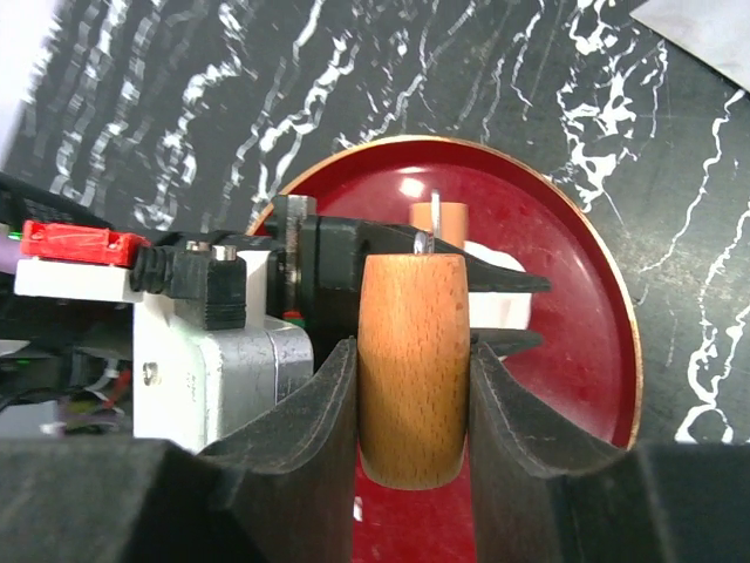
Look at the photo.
> In the camera's view, should the gripper head left or right to get from the thick wooden roller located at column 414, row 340 to the metal scraper?
Right.
> Knock the metal scraper into the thick wooden roller: which way does the thick wooden roller go on camera, right or left?
Left.
> If a scanner read this picture from top to bottom, which of the thick wooden roller or the metal scraper would get scanned last?
The thick wooden roller.
> Would it be correct to say the metal scraper sits farther from the lens than the thick wooden roller?
Yes.
